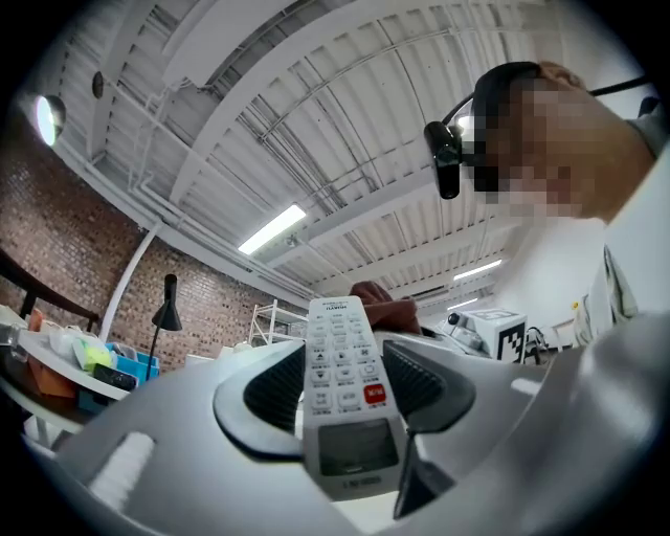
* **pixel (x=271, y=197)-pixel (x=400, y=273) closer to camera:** pixel (x=271, y=197)
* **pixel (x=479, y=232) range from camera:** 2.55m
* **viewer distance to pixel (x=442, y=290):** 4.46m
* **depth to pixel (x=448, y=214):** 2.39m
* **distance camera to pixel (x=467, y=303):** 4.35m
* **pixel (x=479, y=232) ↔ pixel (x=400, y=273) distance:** 2.08m
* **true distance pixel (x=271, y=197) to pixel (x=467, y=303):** 6.07m
